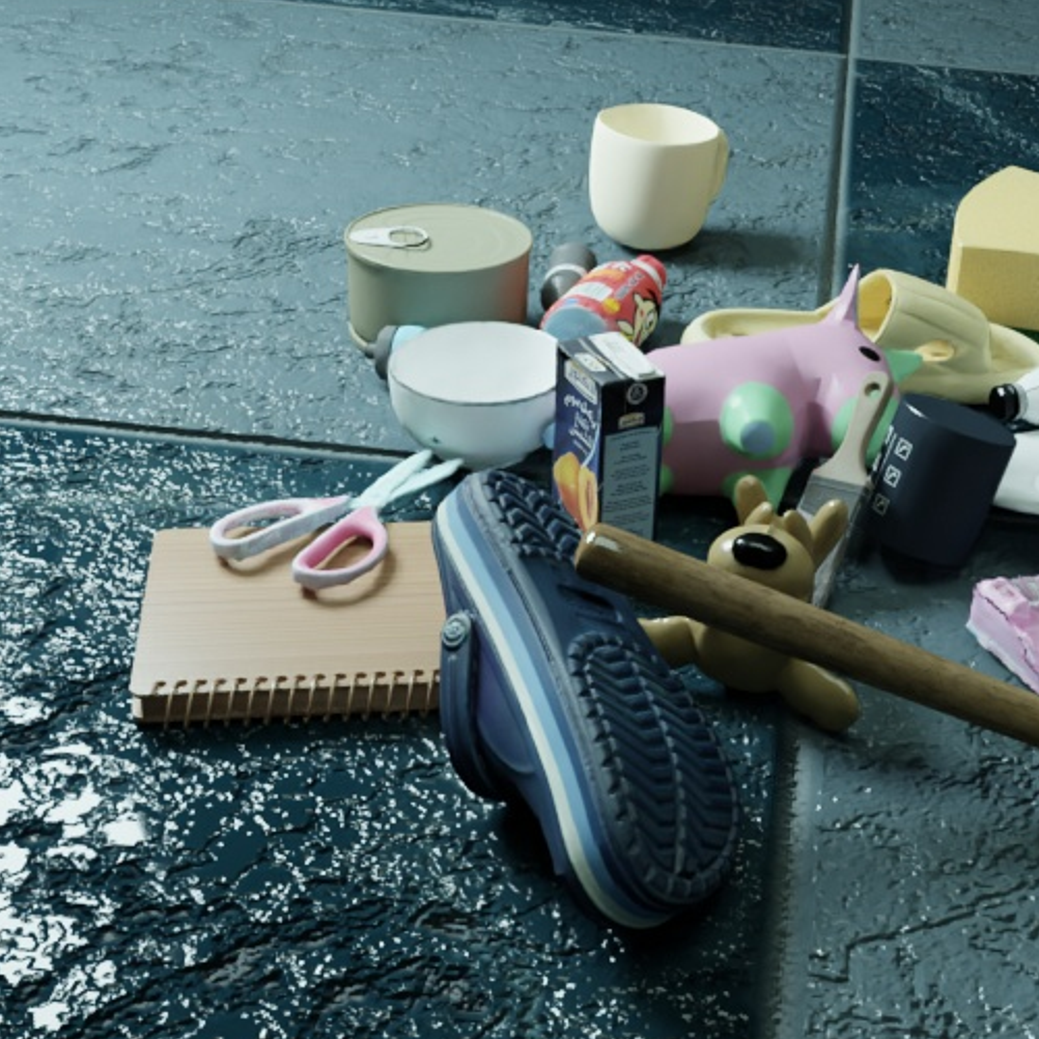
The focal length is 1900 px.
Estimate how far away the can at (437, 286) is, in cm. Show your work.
Edges: (347, 277), (529, 277)
Physical span across the view ~ 12.6 cm
Span in the image = 529 - 347 = 182 px
Depth = focal length * physical span / span in the image = 1900 * 12.6 / 182 = 131.5 cm
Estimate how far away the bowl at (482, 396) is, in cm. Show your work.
Edges: (386, 380), (556, 380)
Physical span across the view ~ 10.5 cm
Span in the image = 556 - 386 = 170 px
Depth = focal length * physical span / span in the image = 1900 * 10.5 / 170 = 117.4 cm
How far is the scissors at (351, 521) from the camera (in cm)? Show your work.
Edges: (210, 544), (462, 464)
Physical span across the view ~ 14.8 cm
Span in the image = sqrt((462 - 210)**2 + (544 - 464)**2) = 264 px
Depth = focal length * physical span / span in the image = 1900 * 14.8 / 264 = 106.5 cm
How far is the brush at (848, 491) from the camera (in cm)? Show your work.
Edges: (867, 388), (814, 602)
Physical span across the view ~ 12.5 cm
Span in the image = sqrt((867 - 814)**2 + (602 - 388)**2) = 220 px
Depth = focal length * physical span / span in the image = 1900 * 12.5 / 220 = 108.0 cm
